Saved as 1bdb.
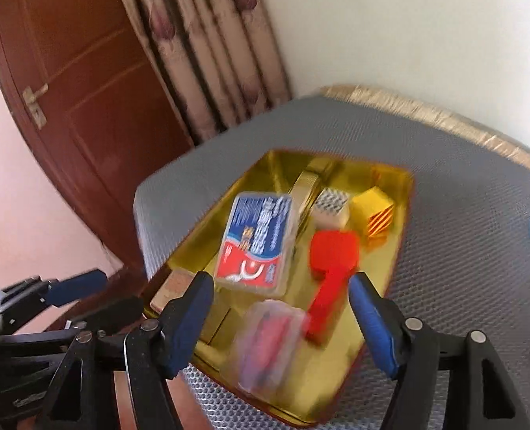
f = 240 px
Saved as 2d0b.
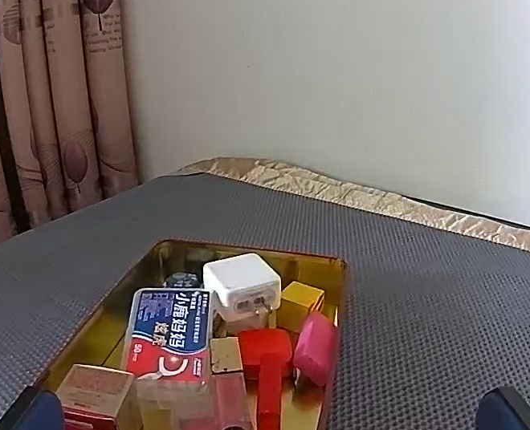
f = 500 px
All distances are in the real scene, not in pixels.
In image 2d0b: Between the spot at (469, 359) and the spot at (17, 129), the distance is 0.852m.
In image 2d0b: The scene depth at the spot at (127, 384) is 0.282m.
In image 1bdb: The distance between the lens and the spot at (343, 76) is 0.564m.
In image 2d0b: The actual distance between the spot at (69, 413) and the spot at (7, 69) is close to 0.767m.
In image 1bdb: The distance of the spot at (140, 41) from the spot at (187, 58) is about 0.174m.
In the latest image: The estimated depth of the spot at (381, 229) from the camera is 0.590m.
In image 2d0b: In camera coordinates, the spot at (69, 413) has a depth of 0.254m.
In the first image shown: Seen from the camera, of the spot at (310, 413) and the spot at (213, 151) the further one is the spot at (213, 151).
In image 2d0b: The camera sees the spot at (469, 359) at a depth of 0.362m.
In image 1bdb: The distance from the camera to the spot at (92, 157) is 0.761m.
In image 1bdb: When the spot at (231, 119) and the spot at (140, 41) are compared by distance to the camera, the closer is the spot at (140, 41).
